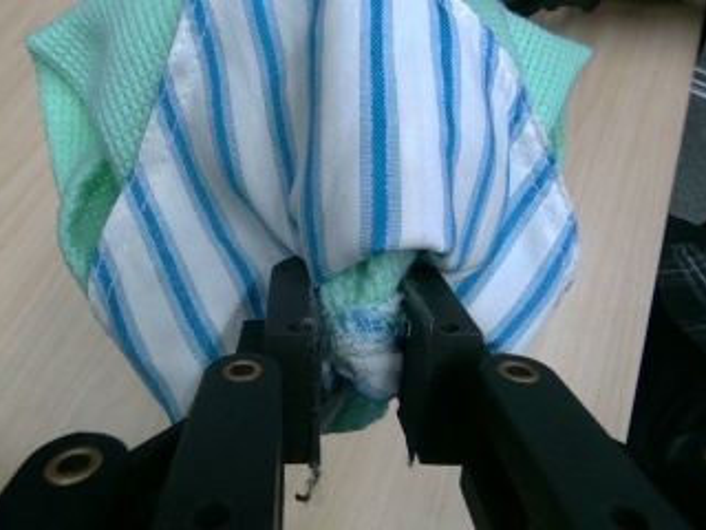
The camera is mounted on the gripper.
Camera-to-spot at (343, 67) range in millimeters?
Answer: 81 mm
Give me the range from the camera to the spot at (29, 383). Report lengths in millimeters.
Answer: 223 mm
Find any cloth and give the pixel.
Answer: (336, 164)
